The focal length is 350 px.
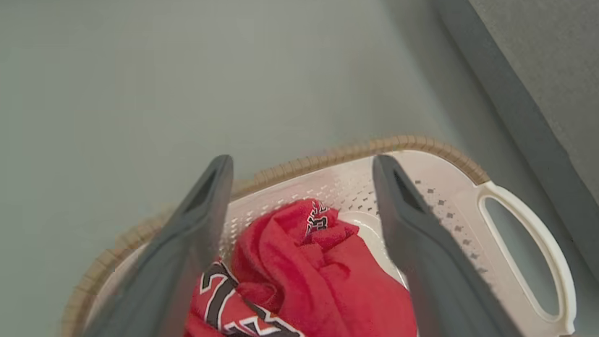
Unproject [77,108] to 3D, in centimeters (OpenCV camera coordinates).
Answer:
(-23.3, -6.3, 35.8)

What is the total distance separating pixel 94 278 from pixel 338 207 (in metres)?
0.228

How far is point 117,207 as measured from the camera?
337mm

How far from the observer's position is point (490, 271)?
27.7cm

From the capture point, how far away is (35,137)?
1.114 feet

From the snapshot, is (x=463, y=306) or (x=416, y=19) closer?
(x=463, y=306)

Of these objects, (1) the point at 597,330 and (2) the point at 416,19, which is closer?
(1) the point at 597,330

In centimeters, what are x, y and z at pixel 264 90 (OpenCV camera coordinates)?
(-4.1, -9.4, 41.6)

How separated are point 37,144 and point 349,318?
1.102ft

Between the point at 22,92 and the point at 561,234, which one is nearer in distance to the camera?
the point at 22,92

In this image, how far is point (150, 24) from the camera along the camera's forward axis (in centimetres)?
40.9

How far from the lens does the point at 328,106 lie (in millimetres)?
429

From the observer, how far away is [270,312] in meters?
0.247

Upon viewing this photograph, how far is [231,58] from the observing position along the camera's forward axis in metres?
0.420

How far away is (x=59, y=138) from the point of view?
344 millimetres

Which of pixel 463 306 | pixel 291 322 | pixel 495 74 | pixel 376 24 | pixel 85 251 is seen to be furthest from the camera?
pixel 376 24

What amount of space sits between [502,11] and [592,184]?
0.199 metres

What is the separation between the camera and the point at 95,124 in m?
0.357

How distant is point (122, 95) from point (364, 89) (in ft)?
0.948

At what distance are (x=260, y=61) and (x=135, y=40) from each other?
0.483ft

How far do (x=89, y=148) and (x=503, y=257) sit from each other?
0.391m

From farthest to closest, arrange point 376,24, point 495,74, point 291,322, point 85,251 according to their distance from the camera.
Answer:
point 376,24
point 495,74
point 85,251
point 291,322

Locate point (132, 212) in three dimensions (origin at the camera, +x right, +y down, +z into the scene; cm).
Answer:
(-16.2, 4.3, 33.8)
